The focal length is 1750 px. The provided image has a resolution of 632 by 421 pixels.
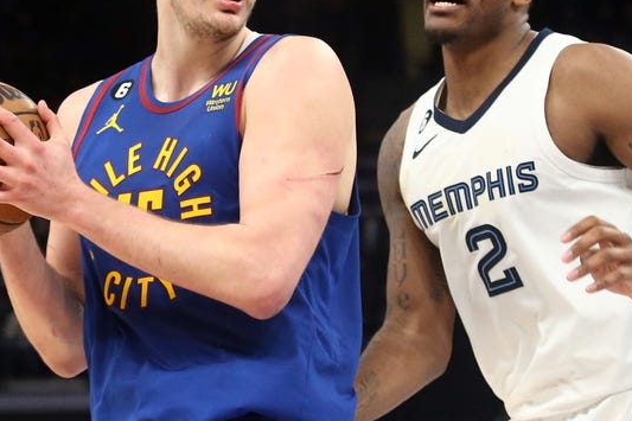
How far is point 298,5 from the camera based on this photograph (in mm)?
18737

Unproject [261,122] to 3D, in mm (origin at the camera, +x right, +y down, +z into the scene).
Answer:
(-104, -168, 3362)

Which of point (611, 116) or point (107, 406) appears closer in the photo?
point (107, 406)

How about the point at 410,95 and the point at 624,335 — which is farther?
the point at 410,95

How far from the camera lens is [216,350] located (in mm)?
3379

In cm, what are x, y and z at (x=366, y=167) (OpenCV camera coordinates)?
(47, -39, 1628)

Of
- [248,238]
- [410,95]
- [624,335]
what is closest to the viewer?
[248,238]

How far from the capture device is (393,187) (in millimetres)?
4787

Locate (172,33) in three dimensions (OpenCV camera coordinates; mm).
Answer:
(-296, -365, 3642)

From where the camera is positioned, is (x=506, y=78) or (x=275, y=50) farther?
(x=506, y=78)

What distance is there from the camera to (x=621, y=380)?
4.25 meters

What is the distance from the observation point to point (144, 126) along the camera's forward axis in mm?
3568

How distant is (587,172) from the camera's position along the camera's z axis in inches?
171

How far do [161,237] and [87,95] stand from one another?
2.71ft

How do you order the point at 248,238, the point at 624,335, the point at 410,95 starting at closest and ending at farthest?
the point at 248,238 → the point at 624,335 → the point at 410,95

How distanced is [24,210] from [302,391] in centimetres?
63

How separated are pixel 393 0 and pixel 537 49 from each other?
15.6 metres

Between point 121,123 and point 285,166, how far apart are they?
484 millimetres

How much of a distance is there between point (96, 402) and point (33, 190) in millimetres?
640

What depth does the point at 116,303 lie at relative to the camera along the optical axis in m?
3.47

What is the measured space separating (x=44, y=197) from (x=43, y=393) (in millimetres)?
14605

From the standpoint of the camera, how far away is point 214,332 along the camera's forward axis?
339 centimetres

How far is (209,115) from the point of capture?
347 centimetres
